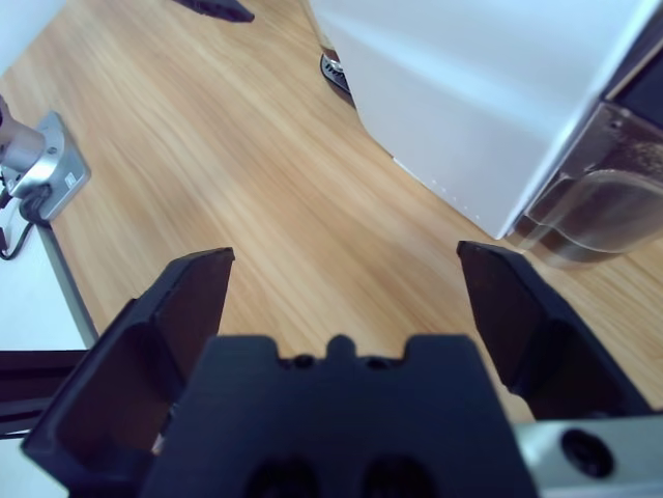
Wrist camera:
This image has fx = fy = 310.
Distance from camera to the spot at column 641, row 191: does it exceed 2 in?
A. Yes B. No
A. Yes
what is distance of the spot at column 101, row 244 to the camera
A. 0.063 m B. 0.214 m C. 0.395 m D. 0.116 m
C. 0.395 m
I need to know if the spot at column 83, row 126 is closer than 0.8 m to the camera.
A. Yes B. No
A. Yes
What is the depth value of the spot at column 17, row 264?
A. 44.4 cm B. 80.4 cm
A. 44.4 cm
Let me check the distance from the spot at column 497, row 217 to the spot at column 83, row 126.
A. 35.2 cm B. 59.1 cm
B. 59.1 cm
